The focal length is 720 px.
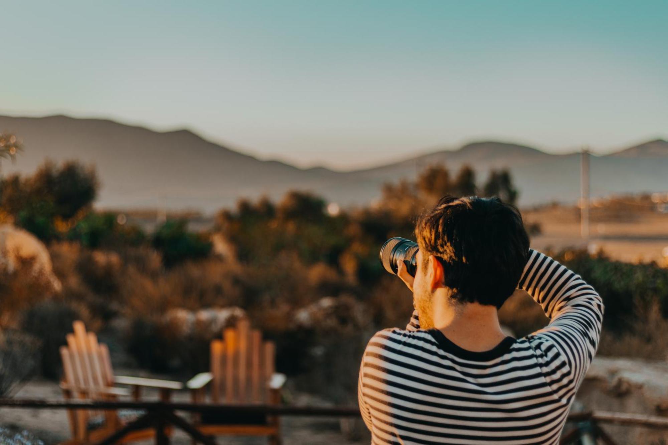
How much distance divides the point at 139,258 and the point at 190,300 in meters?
3.80

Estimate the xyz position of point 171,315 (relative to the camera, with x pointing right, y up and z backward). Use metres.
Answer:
(-2.12, -1.21, -9.34)

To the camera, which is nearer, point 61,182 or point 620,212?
point 620,212

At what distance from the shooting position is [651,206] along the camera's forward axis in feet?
53.4

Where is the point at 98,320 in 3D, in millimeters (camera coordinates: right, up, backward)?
(-3084, -1287, -9398)

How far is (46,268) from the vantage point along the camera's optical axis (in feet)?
34.3

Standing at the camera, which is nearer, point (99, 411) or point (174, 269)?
point (99, 411)

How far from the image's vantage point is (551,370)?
3.78 feet

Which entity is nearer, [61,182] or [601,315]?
[601,315]

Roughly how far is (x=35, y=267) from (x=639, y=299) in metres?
7.92

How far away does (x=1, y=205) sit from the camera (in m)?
9.64

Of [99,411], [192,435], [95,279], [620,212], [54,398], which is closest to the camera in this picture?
[192,435]

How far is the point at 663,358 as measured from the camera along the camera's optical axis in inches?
257

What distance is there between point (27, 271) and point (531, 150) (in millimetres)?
66280

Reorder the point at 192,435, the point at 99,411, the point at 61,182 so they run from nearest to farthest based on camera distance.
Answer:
the point at 192,435, the point at 99,411, the point at 61,182

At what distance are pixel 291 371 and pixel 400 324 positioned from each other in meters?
1.47

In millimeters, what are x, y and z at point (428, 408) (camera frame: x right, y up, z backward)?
(148, -291, -1122)

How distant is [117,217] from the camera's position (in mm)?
18391

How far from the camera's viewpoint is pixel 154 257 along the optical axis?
13297mm

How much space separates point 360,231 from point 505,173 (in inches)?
228

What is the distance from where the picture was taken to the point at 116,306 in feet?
36.2

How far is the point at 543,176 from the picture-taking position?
30.6 m

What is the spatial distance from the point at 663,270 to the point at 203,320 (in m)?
5.37
